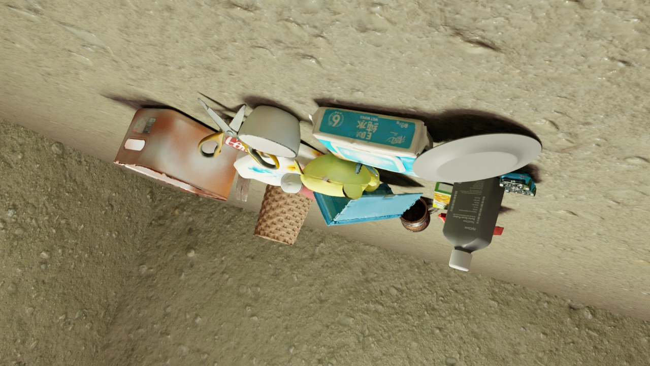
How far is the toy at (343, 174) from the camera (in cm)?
90.9
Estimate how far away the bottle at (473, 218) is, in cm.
85.5
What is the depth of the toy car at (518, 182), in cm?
77.4
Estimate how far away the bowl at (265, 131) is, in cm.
85.9
